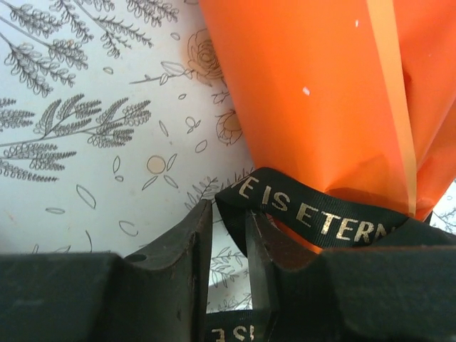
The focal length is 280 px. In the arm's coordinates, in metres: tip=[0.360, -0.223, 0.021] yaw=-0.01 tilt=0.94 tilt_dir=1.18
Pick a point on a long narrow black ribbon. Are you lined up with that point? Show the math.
Long narrow black ribbon: pixel (320, 221)
Where the gripper would land, going straight down: (227, 206)
Gap right in the image ≈ 0.021 m
Gap up in the image ≈ -0.001 m
Image right, in the arm's axes = (cos(yaw), sin(yaw)) = (cos(-0.01), sin(-0.01)) = (1.000, -0.010)
Image up, in the arm's axes = (-sin(yaw), cos(yaw)) = (0.010, 1.000)
Move = gap right × image right + gap up × image up = 0.021 × (1.000, -0.010) + (-0.001) × (0.010, 1.000) = (0.021, -0.001) m
Goal = tip + move = (0.360, -0.223) + (0.021, -0.001) = (0.381, -0.224) m
Length of the move = √(0.021² + (-0.001)²) = 0.021 m
Lined up (within 0.02 m)? 0.021 ≥ 0.02, so no
